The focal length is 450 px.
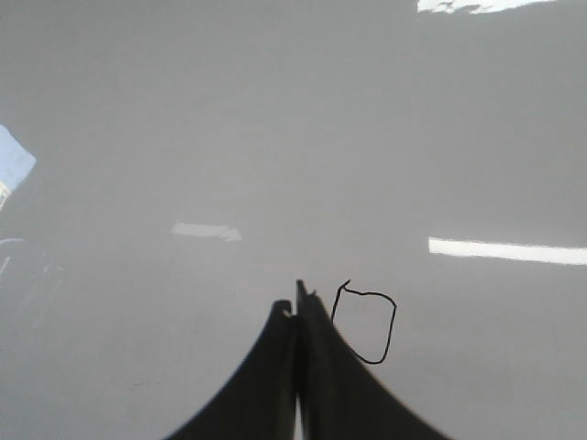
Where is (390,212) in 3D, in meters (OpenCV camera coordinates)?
(0.092, 0.003, 0.417)

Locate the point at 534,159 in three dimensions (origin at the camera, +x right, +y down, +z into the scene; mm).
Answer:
(209, -43, 391)

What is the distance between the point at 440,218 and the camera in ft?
1.326

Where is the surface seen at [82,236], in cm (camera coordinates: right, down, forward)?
(-24.2, 3.2, 52.7)

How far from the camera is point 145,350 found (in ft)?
1.563

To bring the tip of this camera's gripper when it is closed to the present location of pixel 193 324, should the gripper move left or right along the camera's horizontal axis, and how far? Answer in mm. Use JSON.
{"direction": "left", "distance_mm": 102}

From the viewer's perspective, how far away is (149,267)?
49.1cm

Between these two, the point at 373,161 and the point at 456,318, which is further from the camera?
the point at 373,161

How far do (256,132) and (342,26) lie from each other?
0.464ft

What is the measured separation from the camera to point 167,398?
0.459 meters

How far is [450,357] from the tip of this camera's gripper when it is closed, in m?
0.304

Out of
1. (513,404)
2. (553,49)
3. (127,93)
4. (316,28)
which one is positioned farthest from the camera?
(127,93)

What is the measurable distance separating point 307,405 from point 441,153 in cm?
37.0

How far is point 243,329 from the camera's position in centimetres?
44.2

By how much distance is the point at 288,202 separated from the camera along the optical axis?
451 mm

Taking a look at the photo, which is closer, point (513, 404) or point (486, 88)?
point (513, 404)

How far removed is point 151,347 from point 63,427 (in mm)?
141

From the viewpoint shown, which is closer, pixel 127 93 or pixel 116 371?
pixel 116 371

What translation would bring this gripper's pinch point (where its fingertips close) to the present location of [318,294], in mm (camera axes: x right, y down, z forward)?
(23, 48, 307)

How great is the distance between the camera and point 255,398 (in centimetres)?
7.1

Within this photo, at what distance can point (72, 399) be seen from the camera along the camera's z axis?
0.498 meters

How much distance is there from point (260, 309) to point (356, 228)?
4.81 inches

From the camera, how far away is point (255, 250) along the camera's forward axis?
452mm

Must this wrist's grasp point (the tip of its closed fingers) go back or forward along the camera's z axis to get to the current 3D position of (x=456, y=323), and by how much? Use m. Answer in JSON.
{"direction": "forward", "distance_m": 0.264}

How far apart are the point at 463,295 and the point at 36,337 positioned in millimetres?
470

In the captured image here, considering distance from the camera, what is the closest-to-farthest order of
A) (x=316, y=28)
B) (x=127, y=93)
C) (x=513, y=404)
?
(x=513, y=404) < (x=316, y=28) < (x=127, y=93)

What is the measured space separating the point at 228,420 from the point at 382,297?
35.4 centimetres
